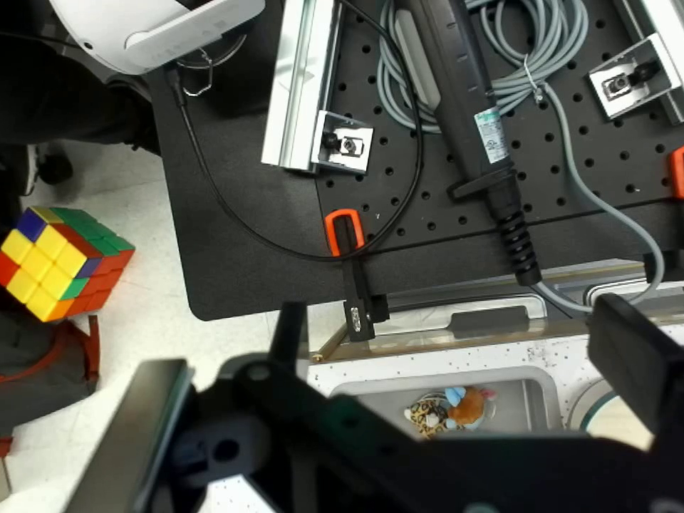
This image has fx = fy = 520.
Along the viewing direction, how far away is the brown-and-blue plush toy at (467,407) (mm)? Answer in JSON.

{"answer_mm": 623}

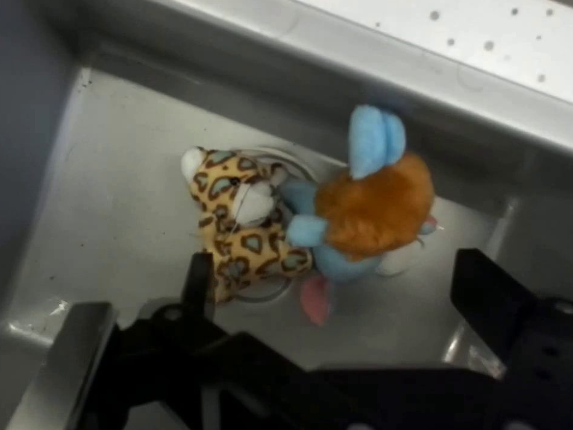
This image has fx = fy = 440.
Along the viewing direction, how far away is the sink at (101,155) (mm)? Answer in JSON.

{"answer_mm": 199}

